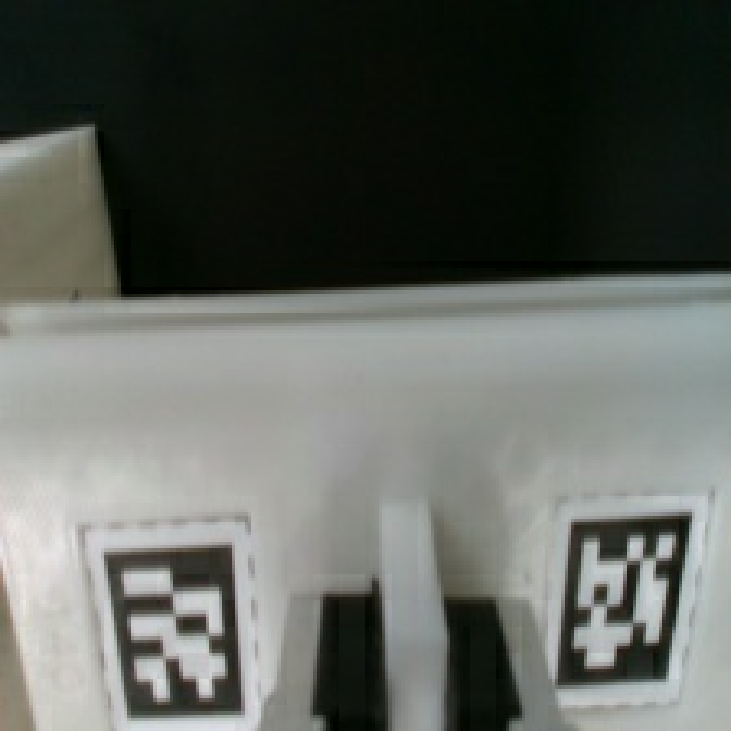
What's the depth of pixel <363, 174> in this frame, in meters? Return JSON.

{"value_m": 0.131}

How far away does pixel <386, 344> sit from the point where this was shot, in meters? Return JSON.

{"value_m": 0.103}

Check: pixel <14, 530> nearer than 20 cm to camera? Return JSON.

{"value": true}

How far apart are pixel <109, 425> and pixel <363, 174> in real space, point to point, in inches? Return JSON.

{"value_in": 2.6}

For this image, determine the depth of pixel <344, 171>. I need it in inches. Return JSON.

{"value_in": 5.2}

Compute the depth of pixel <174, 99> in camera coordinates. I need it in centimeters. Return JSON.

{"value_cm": 12.6}

